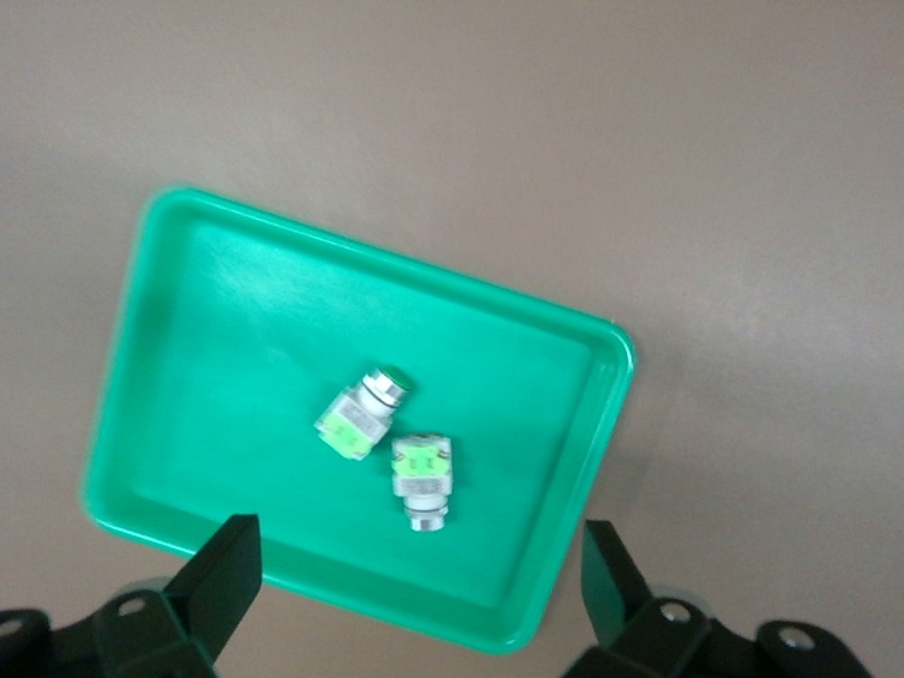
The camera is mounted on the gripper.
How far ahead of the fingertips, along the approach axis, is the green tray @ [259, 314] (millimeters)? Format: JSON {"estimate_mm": 227}
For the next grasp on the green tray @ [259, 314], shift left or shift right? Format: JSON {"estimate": "left"}
